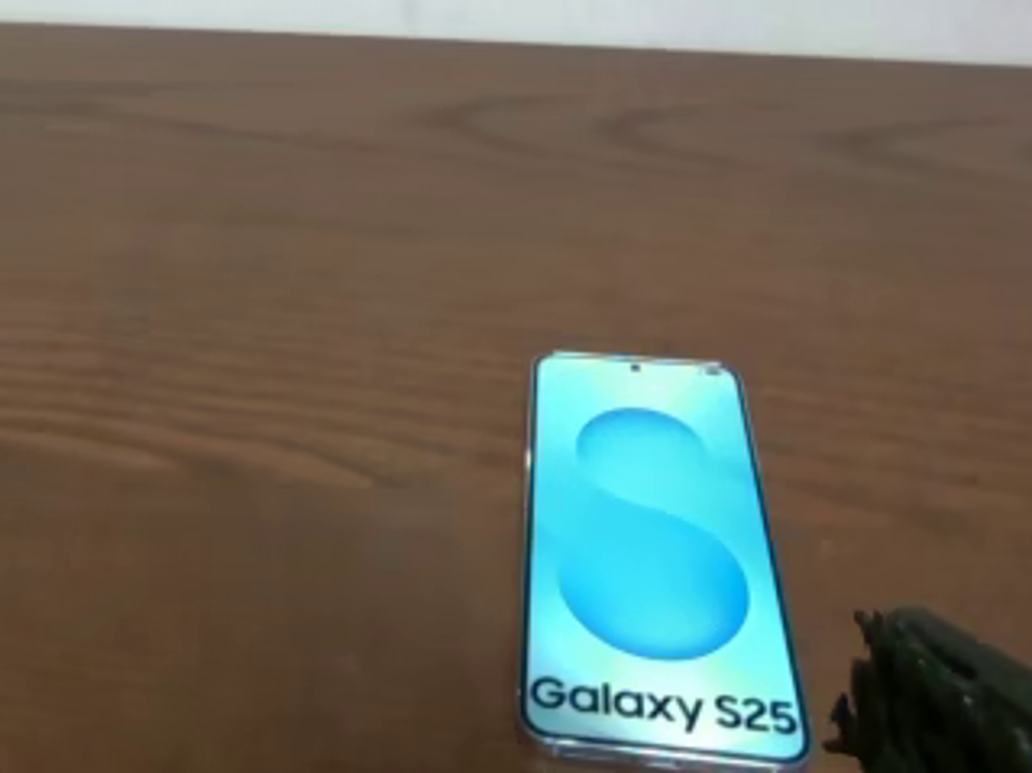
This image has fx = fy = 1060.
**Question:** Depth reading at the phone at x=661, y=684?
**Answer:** 26.1 cm

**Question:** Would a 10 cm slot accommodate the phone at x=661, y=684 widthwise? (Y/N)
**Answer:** Y

